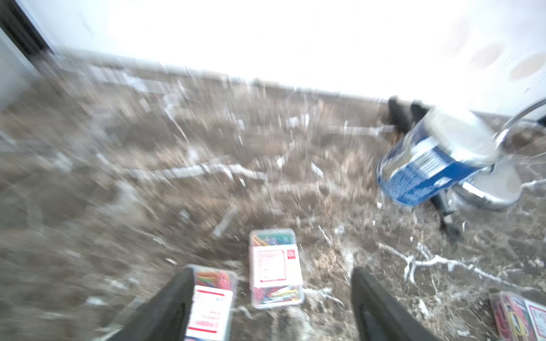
Who's closer to the camera, the spot at (164, 12) or the spot at (184, 291)?
spot at (184, 291)
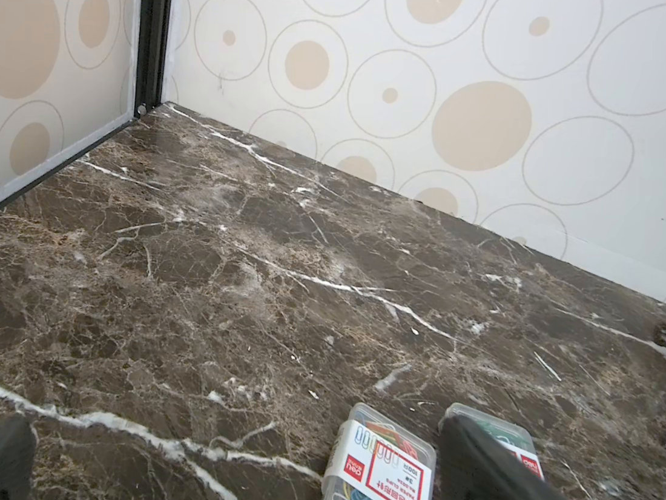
Who's closer to the camera, the spot at (467, 256) or the spot at (413, 331)?
spot at (413, 331)
